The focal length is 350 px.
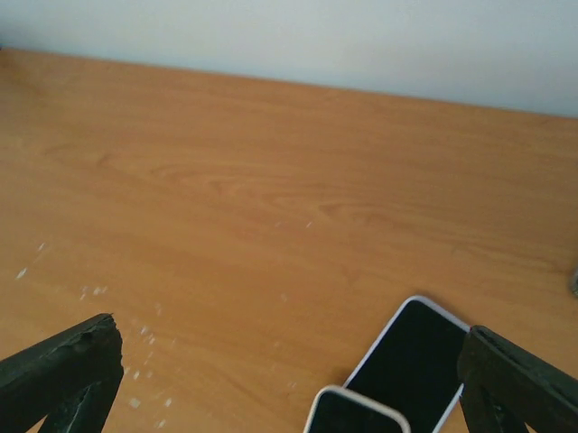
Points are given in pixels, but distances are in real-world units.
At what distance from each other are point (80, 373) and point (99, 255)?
39.3 centimetres

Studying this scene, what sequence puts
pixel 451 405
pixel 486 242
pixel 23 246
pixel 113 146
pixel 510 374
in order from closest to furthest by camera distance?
pixel 510 374 → pixel 451 405 → pixel 486 242 → pixel 23 246 → pixel 113 146

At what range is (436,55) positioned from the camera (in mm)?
410

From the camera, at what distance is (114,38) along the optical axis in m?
0.584

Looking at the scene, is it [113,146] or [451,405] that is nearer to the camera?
[451,405]

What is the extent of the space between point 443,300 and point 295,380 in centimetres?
15.5

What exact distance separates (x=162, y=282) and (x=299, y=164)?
211 millimetres

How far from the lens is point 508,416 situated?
0.075 metres

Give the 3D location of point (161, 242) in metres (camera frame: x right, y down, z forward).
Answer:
(-0.150, 0.032, 0.416)

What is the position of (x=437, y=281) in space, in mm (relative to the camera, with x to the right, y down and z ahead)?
(143, 65, 338)

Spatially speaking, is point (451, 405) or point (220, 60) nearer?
point (451, 405)

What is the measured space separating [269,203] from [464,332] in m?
0.238

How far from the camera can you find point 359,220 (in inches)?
15.15

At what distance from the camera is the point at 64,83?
0.615 meters

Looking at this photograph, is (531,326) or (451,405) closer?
(451,405)

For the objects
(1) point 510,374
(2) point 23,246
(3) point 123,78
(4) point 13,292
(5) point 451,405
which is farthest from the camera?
(3) point 123,78

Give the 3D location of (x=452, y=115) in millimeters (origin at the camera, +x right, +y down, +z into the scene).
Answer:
(203, -122, 433)

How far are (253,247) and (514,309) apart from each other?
259 millimetres

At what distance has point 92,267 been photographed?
0.416 m

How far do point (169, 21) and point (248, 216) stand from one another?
327 millimetres

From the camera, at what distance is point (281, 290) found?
0.363m

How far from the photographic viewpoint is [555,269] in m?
0.325

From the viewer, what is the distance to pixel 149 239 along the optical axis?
0.421 metres
